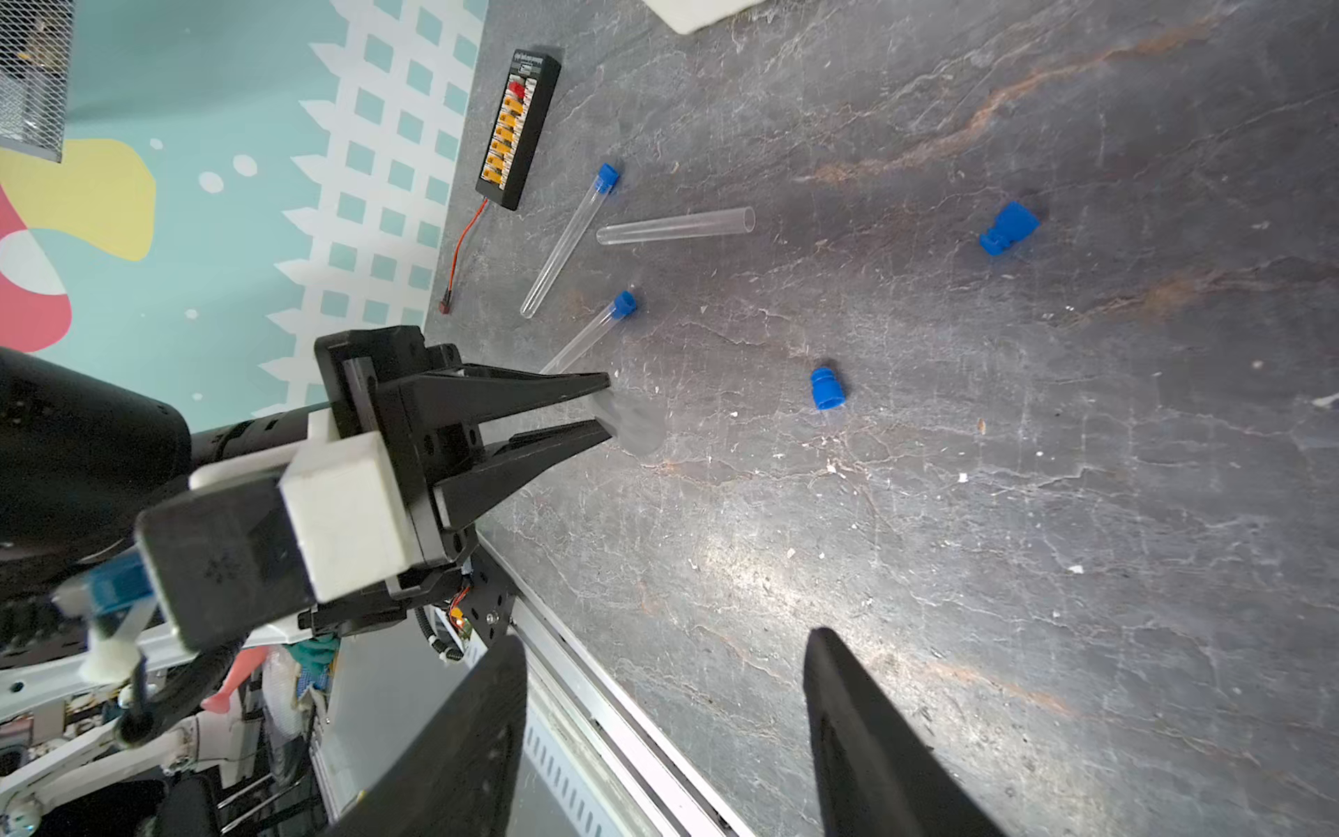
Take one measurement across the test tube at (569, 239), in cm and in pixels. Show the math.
Physical size ≈ 16.4 cm
Edges: (525, 316), (612, 167)
Size in pixels = √((612 - 525)² + (316 - 167)²) = 173 px
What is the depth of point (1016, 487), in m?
0.218
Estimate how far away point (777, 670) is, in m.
0.286
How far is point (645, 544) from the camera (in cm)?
36.0
